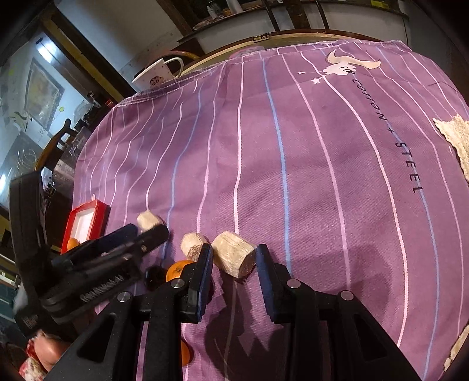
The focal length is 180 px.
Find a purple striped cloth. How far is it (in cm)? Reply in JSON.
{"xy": [313, 151], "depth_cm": 15.1}
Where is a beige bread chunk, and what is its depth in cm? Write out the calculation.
Position in the image: (233, 254)
Edge pixels: (213, 240), (252, 269)
Size in the image = sqrt((252 - 213)^2 + (269 - 240)^2) = 49 px
Physical size ≈ 3.6 cm
Depth = focal length * physical size / size in the image = 180 * 3.6 / 49 = 13.2 cm
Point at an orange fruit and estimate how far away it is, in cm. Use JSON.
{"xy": [175, 271], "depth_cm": 12.2}
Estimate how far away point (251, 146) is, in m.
0.183
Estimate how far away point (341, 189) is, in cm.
12.4
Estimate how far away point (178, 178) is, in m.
0.207
